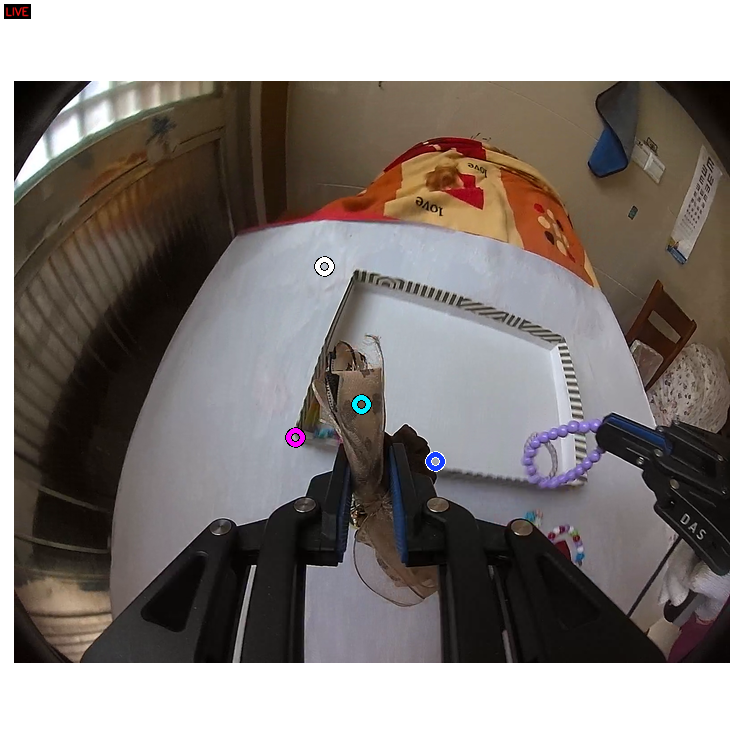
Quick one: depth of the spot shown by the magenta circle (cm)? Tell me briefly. Roughly 26 centimeters from the viewpoint.
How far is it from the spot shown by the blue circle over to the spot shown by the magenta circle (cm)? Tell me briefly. Roughly 14 centimeters.
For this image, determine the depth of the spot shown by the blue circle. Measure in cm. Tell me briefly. Roughly 27 centimeters from the viewpoint.
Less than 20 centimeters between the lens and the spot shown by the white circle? no
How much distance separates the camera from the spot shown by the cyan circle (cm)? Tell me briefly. 10 centimeters, roughly.
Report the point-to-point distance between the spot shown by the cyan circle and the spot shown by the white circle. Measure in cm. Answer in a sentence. My estimate is 33 centimeters.
